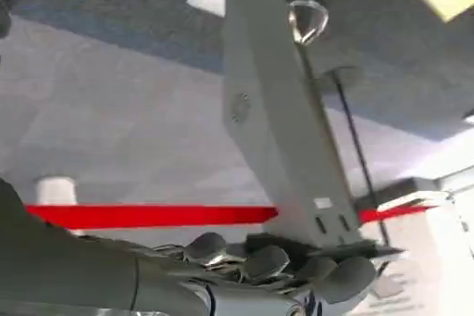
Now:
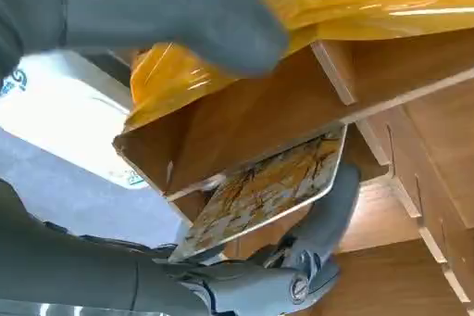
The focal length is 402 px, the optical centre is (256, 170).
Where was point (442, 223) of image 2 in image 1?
out of view
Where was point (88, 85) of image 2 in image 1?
out of view
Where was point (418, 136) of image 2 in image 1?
out of view
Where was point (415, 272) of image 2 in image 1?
out of view
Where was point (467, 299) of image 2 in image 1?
out of view
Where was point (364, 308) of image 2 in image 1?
out of view
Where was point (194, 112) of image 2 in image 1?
out of view
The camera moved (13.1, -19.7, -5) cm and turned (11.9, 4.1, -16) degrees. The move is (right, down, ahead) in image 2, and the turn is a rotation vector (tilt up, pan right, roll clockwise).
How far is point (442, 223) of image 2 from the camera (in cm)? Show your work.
Same point in image 1: out of view, so can't triangulate
Estimated depth ≈ 16.2 cm
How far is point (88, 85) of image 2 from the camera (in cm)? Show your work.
Same point in image 1: out of view, so can't triangulate
Estimated depth ≈ 19.7 cm
